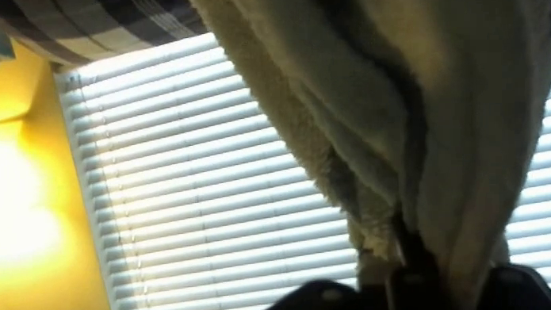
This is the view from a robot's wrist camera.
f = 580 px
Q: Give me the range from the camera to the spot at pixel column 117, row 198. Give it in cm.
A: Approx. 174.7 cm.
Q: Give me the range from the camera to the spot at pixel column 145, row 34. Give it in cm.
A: Approx. 113.1 cm.
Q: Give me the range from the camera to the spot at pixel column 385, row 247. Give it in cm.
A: Approx. 13.8 cm.
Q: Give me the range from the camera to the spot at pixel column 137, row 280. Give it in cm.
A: Approx. 174.8 cm.
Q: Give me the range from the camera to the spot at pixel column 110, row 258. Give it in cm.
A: Approx. 177.7 cm.
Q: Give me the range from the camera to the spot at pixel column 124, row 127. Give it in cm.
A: Approx. 171.8 cm.
